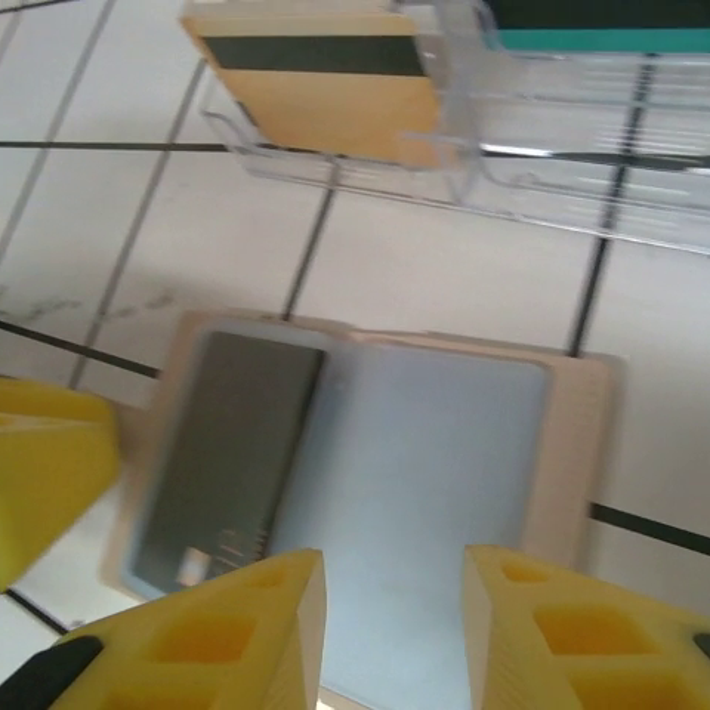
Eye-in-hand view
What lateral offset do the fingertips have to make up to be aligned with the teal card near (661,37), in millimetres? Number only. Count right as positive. 66
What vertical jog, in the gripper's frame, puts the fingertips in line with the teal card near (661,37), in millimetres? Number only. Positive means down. -80
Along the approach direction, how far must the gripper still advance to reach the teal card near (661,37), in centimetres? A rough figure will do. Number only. 9
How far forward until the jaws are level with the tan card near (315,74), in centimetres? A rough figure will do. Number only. 13
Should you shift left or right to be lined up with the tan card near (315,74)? left
